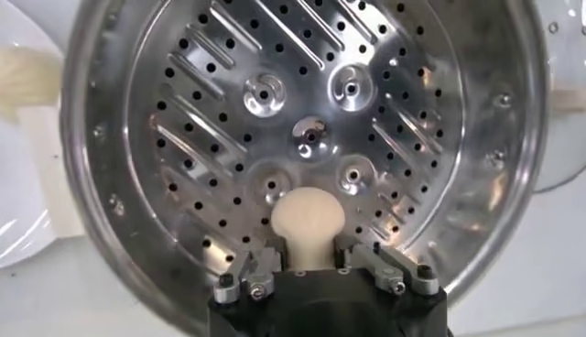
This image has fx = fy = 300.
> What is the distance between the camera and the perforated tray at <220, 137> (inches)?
Estimated at 9.0 inches.
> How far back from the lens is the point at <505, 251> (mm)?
Looks like 497 millimetres.
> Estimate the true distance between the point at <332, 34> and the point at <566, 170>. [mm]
I'd say 487 millimetres.
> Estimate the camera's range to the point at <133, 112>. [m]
I'd say 0.200 metres.
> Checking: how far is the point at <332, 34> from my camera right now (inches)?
The depth is 9.0 inches.
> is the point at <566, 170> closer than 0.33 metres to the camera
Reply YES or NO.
NO
